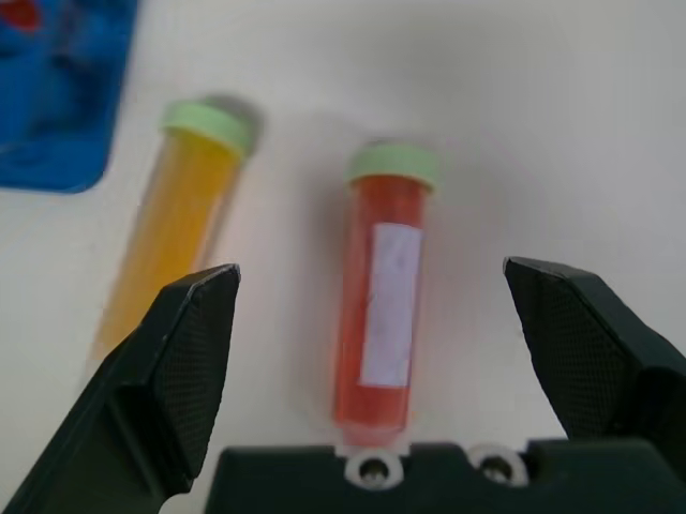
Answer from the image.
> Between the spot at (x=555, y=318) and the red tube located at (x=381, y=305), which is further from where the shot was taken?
The red tube located at (x=381, y=305), by depth.
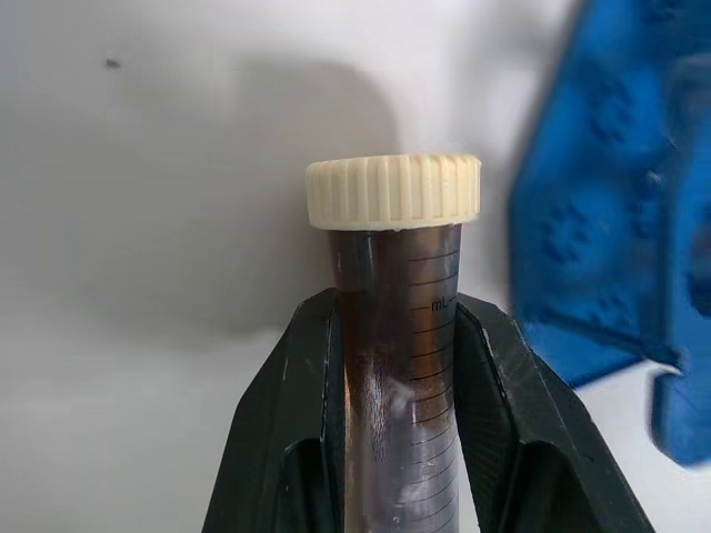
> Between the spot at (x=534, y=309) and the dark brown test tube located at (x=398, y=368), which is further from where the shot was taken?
The spot at (x=534, y=309), by depth.
